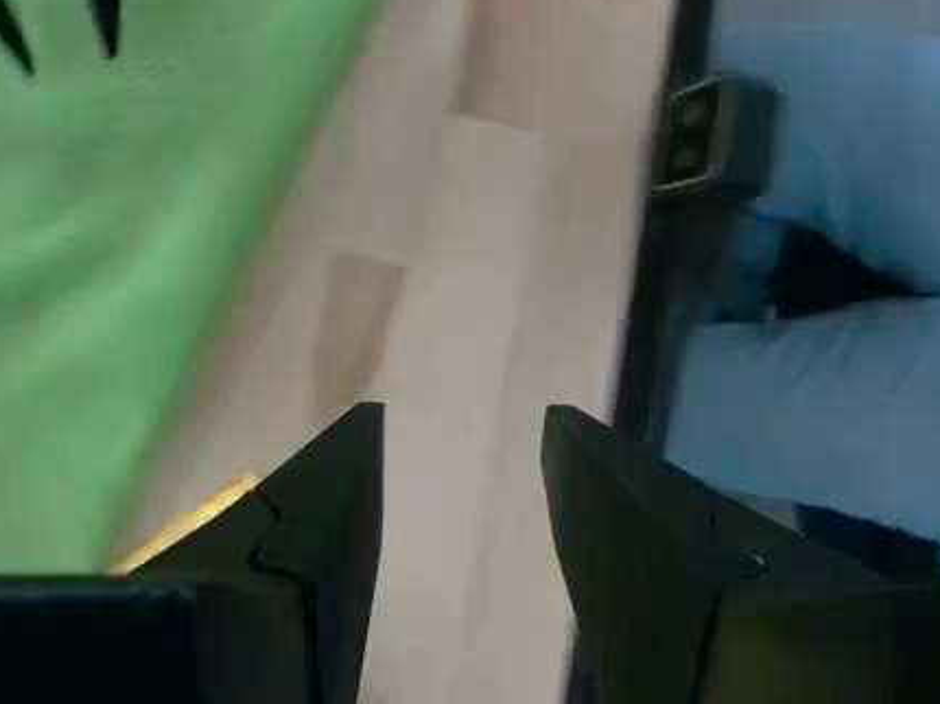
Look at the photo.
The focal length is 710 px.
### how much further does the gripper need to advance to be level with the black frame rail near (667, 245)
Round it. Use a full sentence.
The along-axis distance from the fingertips to the black frame rail near (667, 245) works out to 0.22m.

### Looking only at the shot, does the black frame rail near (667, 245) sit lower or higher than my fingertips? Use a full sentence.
The black frame rail near (667, 245) is higher in the shot.

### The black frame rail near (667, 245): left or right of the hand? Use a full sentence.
From the hand's current position, the black frame rail near (667, 245) is to the right.

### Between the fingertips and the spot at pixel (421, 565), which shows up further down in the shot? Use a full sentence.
The spot at pixel (421, 565) is further down in the shot.

